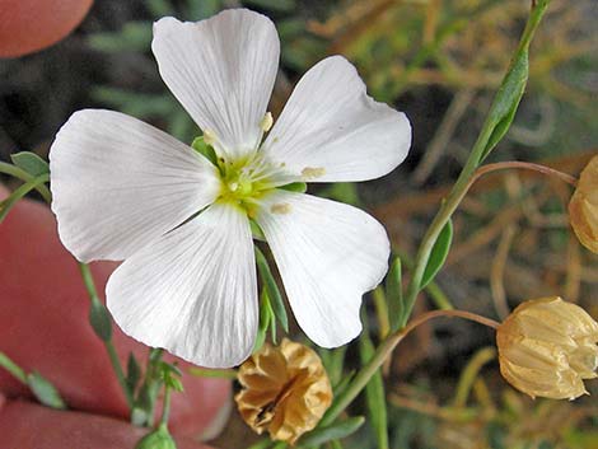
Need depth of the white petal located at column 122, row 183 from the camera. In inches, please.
~3.7 inches
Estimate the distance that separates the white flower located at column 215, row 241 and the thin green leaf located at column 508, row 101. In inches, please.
~1.0 inches
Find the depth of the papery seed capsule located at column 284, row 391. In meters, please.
~0.103 meters
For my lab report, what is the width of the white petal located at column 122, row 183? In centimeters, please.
~1.0 centimeters
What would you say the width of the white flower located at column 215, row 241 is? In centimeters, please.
~2.7 centimeters
